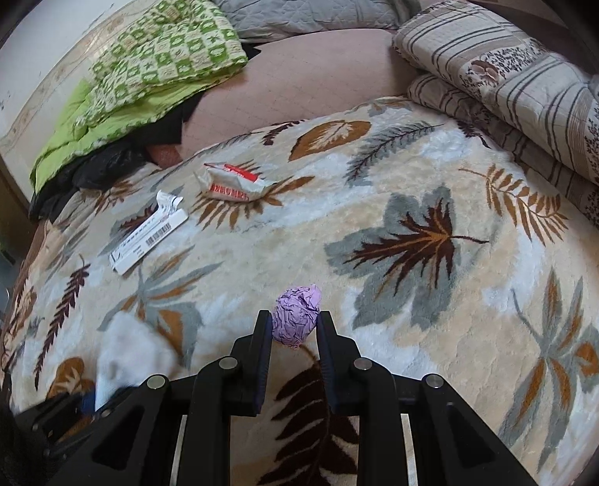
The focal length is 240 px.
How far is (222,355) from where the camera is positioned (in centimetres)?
15.4

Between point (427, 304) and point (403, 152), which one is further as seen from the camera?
point (403, 152)

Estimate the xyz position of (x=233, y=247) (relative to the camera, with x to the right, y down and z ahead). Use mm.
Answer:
(-65, 4, 228)

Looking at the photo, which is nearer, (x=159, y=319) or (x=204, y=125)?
(x=159, y=319)

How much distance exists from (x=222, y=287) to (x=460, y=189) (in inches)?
10.37

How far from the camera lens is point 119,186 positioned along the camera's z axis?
422mm

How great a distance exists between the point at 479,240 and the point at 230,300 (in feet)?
0.739

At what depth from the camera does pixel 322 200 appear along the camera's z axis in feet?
0.812

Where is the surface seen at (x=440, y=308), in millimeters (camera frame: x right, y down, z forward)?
(100, 45, 143)

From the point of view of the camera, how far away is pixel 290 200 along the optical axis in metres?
0.256

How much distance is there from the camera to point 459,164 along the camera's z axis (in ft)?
0.781

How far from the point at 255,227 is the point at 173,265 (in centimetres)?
9.7

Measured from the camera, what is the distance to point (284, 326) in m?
0.102

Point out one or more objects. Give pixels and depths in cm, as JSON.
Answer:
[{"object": "purple paper ball", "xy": [296, 316], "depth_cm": 10.2}, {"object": "flat white medicine box", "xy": [148, 236], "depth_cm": 23.4}, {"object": "leaf-print blanket", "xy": [433, 182], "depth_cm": 23.0}, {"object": "crumpled red-and-white wrapper", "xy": [234, 184], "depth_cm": 25.2}]

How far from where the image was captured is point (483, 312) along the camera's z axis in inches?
5.08

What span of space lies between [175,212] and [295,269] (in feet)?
0.541

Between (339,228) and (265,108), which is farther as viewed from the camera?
(265,108)

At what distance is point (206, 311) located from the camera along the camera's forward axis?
183 millimetres
